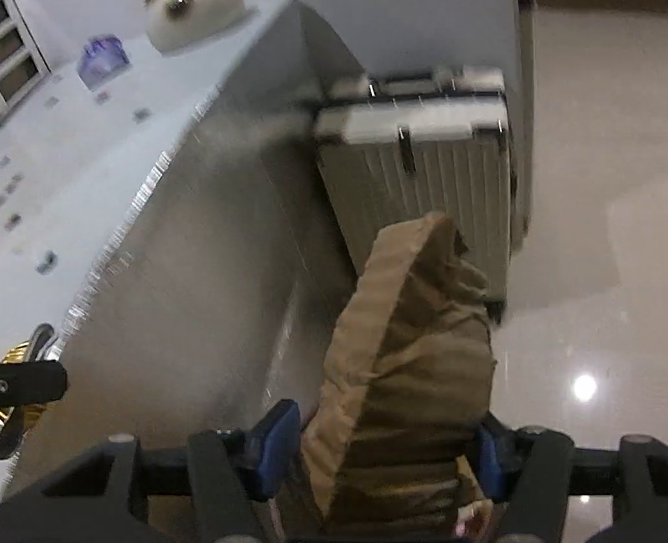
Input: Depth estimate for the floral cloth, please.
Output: The camera can't see the floral cloth from here.
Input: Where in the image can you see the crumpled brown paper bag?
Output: (411, 359)
